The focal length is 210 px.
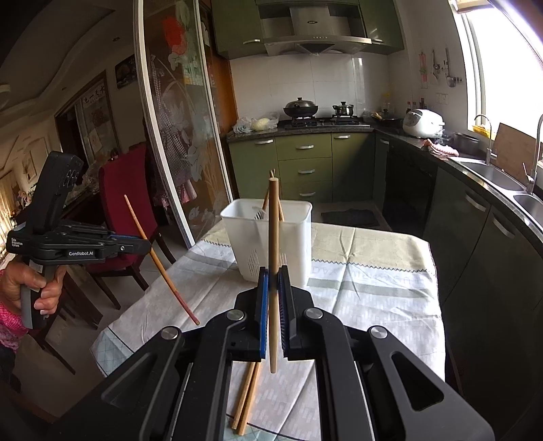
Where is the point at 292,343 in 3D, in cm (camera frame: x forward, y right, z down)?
(6.8, 0.9, 4.4)

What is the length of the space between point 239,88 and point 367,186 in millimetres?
1617

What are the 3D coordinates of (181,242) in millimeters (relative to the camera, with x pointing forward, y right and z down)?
(1840, -829, 176)

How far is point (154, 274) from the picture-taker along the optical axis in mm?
1504

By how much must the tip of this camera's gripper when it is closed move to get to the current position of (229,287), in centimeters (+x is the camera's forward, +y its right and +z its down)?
(27.5, -8.3, 9.2)

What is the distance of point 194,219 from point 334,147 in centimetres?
123.2

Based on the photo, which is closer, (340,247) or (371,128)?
(340,247)

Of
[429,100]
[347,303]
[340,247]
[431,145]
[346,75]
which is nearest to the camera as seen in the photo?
[347,303]

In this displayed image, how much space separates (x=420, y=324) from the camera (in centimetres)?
25.1

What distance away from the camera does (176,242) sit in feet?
6.117

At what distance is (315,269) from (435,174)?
883 millimetres

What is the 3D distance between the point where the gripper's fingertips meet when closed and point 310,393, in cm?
21.6

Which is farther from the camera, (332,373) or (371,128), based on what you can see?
(371,128)

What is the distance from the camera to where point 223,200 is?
63.04 inches

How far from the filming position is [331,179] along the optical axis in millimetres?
1769

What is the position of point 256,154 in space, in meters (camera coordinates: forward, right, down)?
(1.695, -0.109, -0.588)

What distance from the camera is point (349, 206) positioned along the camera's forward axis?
1886 millimetres

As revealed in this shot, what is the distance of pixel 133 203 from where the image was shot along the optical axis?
3.278 ft

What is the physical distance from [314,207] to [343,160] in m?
0.526

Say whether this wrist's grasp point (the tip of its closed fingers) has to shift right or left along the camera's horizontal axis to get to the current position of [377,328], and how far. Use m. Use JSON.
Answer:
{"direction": "right", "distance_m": 0.041}

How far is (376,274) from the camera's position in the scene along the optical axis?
1.211ft

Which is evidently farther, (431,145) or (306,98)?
(306,98)

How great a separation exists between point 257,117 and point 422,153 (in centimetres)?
165.8

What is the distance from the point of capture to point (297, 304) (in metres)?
0.090

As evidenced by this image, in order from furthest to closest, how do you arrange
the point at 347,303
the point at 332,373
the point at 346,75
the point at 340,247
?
the point at 346,75 > the point at 340,247 > the point at 347,303 > the point at 332,373

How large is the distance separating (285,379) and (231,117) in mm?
2106

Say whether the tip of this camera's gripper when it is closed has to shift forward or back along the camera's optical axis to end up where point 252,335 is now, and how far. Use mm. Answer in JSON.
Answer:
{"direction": "back", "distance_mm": 56}
